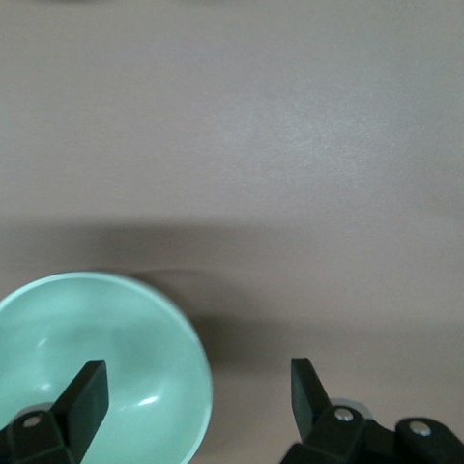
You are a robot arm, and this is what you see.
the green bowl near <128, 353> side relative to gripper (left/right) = Left.
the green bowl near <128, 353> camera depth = 24.3 centimeters.
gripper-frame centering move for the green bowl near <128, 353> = Left by 5.1 centimeters / down by 2.7 centimeters.
